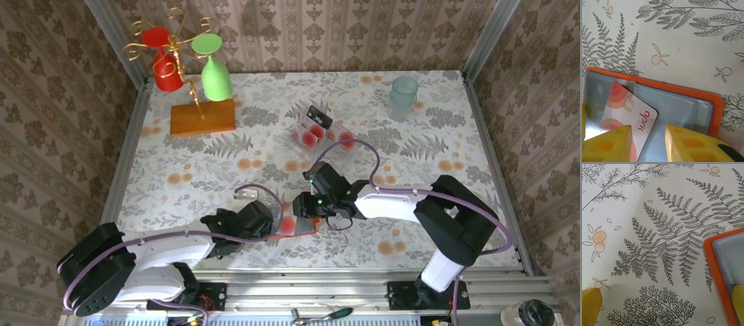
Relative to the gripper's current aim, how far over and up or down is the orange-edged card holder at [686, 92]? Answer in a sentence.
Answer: Shift 1.1 inches right and 0.9 inches up.
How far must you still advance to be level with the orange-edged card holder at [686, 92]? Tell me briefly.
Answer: Close to 0.6 inches.
